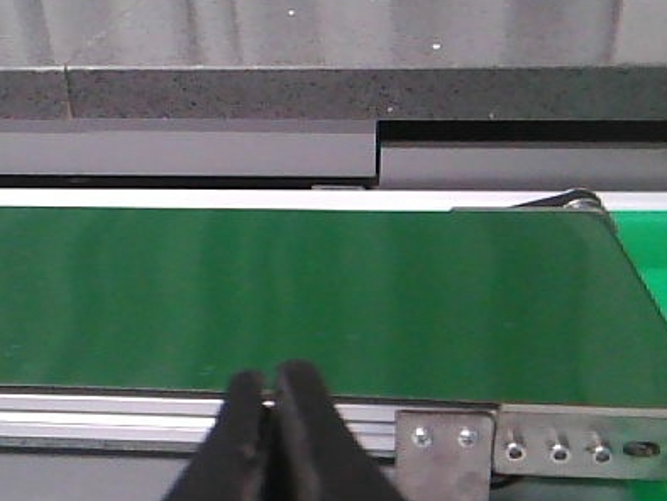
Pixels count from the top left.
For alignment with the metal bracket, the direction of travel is right.
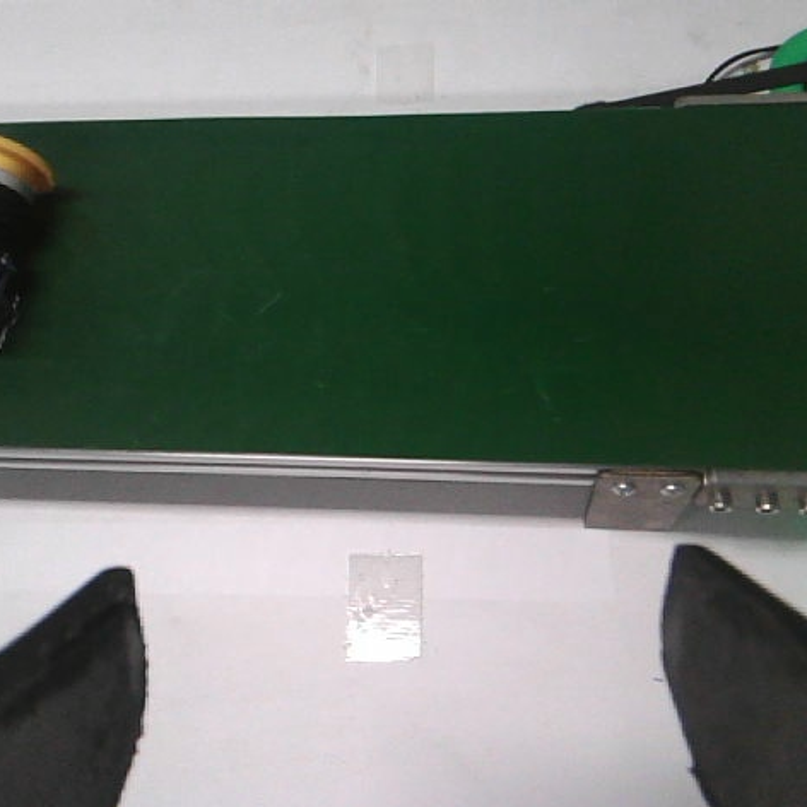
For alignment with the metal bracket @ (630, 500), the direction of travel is right.
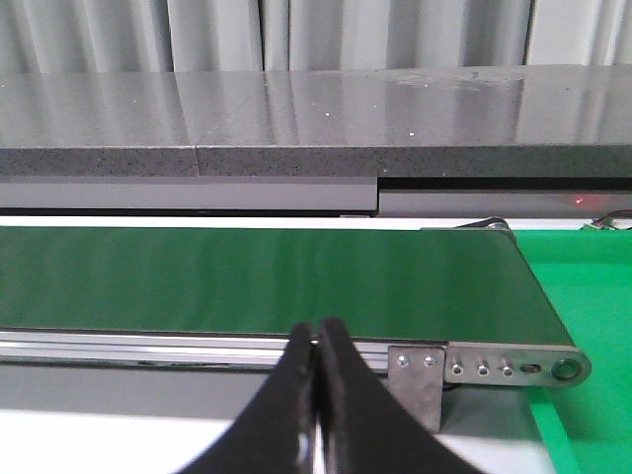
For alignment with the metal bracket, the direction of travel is right.
